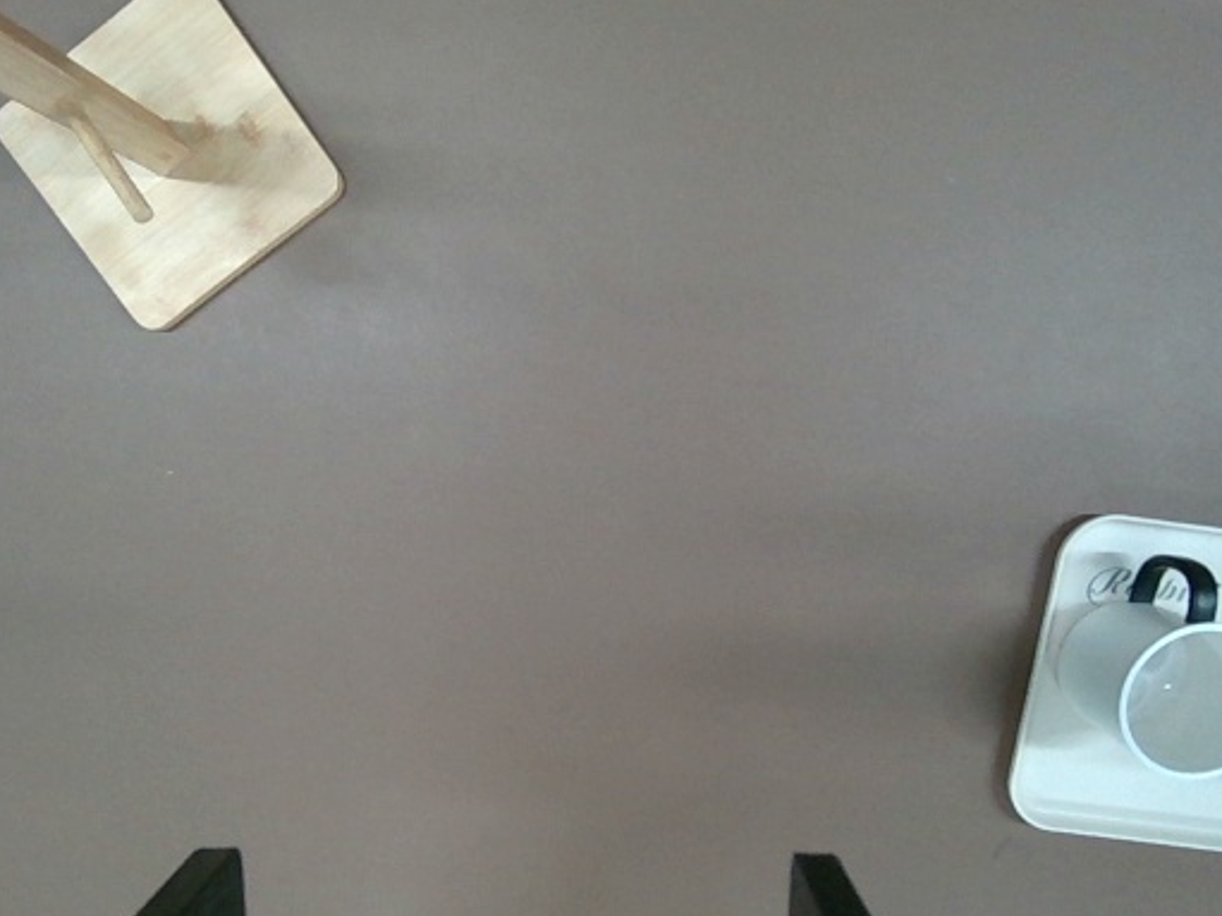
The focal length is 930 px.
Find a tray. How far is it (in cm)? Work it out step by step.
Location: (1074, 780)
Edges: (1167, 842), (1206, 527)
Size in the image = sqrt((1206 - 1167)**2 + (842 - 527)**2) = 317 px
Actual size ~ 22.2 cm
Depth = focal length * actual size / size in the image = 930 * 22.2 / 317 = 65.1 cm
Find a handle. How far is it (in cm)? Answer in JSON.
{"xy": [1201, 584], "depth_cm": 59.9}
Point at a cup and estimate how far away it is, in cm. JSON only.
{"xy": [1184, 687], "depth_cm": 61.8}
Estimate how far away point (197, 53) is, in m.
0.566
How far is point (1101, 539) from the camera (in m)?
0.606
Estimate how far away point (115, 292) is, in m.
0.591
